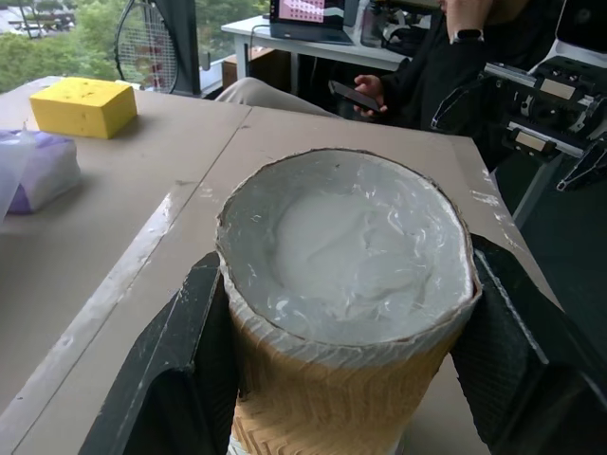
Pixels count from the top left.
the spot at pixel (146, 139) distance from viewpoint (cm):
51.5
the spot at pixel (480, 259) camera depth (cm):
7.5
the spot at pixel (140, 348) / the spot at pixel (146, 139) distance (cm):
51.3
true distance the spot at pixel (389, 366) to the spot at pixel (480, 259) (cm):
3.0
farther item, the spot at pixel (294, 172) vs the spot at pixel (389, 366):
spot at pixel (294, 172)
the spot at pixel (124, 167) camera distance (cm):
45.6
the spot at pixel (411, 371) camera depth (cm):
6.7
the spot at pixel (140, 348) z distance from camera (cm):
6.2
